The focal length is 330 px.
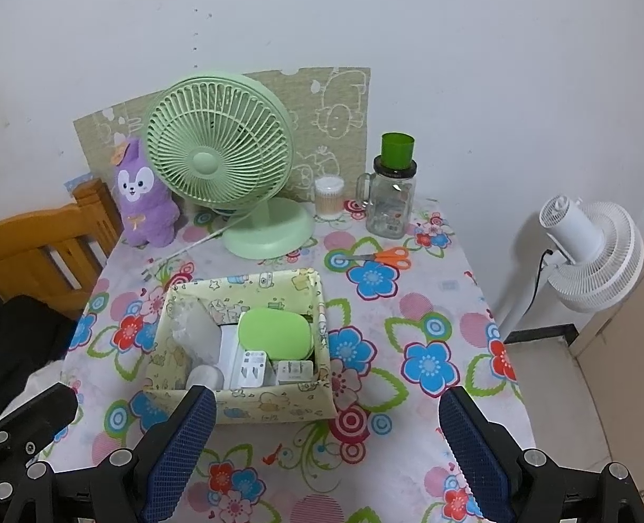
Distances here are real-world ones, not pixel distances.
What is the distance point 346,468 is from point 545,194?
792 millimetres

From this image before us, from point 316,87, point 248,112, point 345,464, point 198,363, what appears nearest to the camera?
point 345,464

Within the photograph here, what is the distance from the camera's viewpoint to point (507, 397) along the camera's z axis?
356 mm

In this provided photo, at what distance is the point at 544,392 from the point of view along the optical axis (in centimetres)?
104.7

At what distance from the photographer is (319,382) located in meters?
0.288

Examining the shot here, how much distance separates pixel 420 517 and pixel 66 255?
949 mm

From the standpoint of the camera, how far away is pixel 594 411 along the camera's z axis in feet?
3.056

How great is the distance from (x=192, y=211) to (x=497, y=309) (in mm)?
996

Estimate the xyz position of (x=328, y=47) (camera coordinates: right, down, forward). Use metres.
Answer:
(0.010, -0.377, 0.481)

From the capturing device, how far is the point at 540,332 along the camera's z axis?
1206 millimetres

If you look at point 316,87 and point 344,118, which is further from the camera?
point 344,118

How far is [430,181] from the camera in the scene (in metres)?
0.680

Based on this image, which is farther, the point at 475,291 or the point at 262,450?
the point at 475,291

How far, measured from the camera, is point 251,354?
356 millimetres

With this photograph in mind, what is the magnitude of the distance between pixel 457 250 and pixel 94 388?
2.178 feet

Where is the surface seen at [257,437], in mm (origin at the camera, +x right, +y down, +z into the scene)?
(-78, 206, 340)

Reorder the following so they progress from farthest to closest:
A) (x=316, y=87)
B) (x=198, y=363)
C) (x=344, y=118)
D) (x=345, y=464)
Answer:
(x=344, y=118)
(x=316, y=87)
(x=198, y=363)
(x=345, y=464)

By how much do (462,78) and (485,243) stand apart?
456mm

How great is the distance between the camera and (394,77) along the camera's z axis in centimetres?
52.2

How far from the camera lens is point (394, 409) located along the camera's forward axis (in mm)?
360

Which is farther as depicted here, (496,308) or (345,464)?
(496,308)

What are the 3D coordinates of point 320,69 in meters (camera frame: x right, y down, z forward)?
(-0.003, -0.346, 0.510)

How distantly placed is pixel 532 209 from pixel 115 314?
38.56 inches
